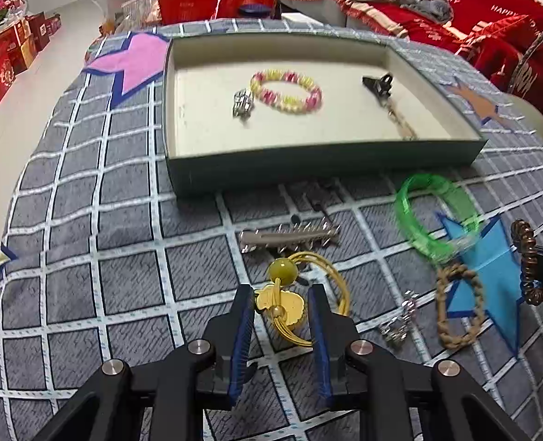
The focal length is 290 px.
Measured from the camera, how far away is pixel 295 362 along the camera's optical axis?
0.135 m

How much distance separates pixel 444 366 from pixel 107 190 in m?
0.214

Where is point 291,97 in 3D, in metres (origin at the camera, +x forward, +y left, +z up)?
(0.251, -0.018, 0.115)

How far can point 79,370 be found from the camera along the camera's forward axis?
0.115 m

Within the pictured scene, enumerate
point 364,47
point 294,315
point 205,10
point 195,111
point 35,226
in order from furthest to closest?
point 205,10 → point 364,47 → point 195,111 → point 35,226 → point 294,315

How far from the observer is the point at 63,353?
0.118 meters

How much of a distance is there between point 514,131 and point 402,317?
0.433 metres

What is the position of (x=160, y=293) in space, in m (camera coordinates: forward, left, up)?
(0.148, 0.062, -0.040)

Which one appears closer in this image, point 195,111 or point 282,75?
point 195,111

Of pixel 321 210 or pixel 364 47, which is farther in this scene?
pixel 364 47

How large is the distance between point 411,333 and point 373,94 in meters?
0.257

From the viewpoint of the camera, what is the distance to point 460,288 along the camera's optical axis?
0.168 metres

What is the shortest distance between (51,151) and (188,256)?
17.8cm

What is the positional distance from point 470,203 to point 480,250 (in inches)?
1.62

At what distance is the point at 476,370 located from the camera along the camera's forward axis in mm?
134

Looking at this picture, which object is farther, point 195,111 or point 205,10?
point 205,10

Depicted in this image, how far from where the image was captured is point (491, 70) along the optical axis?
0.687 meters

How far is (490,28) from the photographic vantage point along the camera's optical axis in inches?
28.66

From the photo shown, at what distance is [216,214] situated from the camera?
179mm

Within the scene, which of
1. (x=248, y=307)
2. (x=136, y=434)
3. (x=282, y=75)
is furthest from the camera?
(x=282, y=75)

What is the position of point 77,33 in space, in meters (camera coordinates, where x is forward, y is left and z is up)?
(1.798, 1.854, 1.756)

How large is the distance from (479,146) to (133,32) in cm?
51.3

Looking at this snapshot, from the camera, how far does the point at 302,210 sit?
189 millimetres
